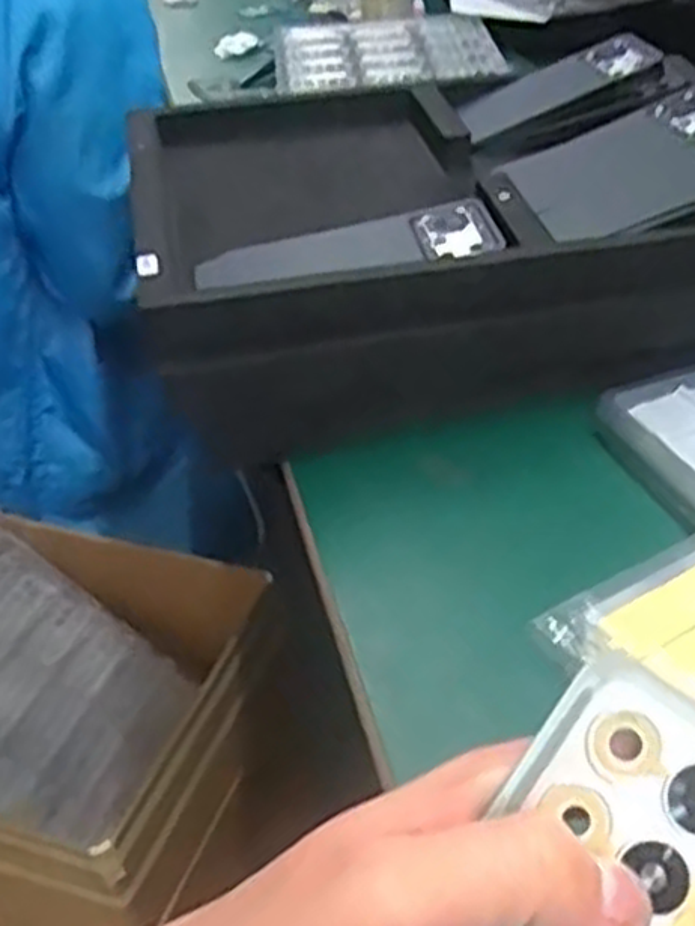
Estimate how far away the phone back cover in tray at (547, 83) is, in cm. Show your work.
Opposite edges: (466, 127), (654, 46)
Physical span ≈ 14.9 cm
Apparent span = √((654 - 466)² + (127 - 46)²) = 205 px
Focal length ≈ 990 px
Distance = focal length × physical span / apparent span = 990 × 14.9 / 205 = 72.0 cm
